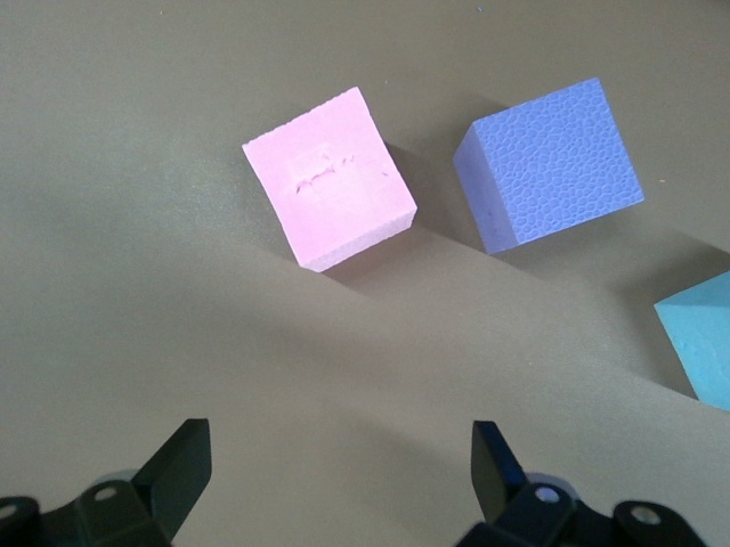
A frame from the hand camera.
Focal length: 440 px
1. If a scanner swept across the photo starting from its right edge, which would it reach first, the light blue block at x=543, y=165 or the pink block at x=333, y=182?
the light blue block
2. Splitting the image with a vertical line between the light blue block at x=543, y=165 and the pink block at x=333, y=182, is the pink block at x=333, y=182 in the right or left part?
left
